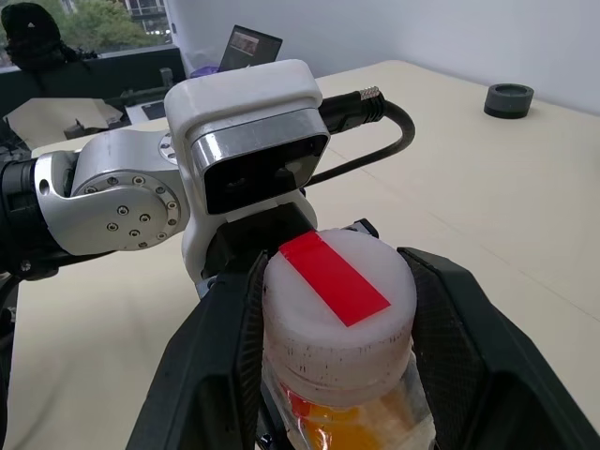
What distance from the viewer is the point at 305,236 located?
0.343ft

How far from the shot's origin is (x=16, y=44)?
1.131 m

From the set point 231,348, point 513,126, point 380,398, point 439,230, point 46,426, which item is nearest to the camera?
point 231,348

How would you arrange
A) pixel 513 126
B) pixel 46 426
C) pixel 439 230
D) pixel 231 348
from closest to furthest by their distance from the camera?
pixel 231 348
pixel 46 426
pixel 439 230
pixel 513 126

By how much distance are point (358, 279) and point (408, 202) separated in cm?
34.5

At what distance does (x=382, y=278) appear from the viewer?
0.088 metres

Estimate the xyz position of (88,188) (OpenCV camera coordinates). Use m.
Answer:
(-0.099, -0.018, 0.174)

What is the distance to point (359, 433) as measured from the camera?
97 millimetres

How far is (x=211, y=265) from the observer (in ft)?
0.524

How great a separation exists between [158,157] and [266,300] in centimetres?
12.6

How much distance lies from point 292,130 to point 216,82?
0.026 meters

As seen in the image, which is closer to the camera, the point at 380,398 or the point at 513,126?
the point at 380,398

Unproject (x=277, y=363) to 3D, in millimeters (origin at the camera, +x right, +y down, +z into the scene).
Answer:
(-5, 34, 91)

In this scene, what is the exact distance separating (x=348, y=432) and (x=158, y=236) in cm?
14.4

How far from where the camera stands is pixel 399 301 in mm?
83

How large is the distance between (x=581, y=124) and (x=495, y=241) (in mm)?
333

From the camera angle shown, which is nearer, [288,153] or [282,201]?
[288,153]

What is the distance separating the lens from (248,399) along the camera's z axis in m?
0.067

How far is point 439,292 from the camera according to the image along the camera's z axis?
0.075 meters

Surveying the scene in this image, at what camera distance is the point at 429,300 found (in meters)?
0.080

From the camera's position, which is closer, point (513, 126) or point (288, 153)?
point (288, 153)

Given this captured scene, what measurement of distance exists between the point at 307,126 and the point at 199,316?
63 millimetres

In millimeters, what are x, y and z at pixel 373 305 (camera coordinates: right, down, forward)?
(17, 18, 82)
